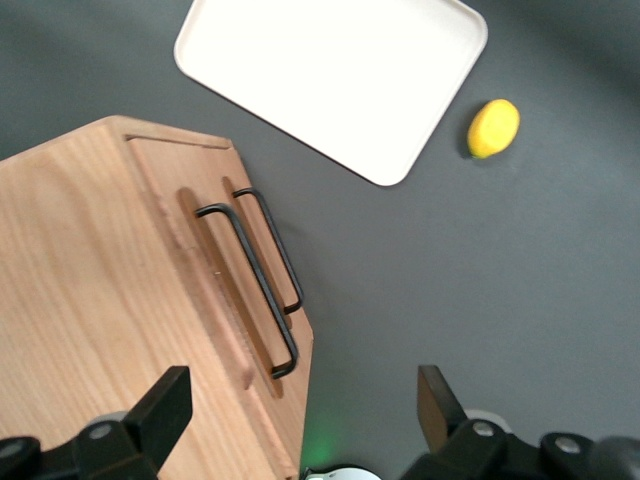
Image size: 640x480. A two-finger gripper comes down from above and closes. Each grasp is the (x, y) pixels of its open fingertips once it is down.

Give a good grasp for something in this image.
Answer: [[466, 112], [507, 150]]

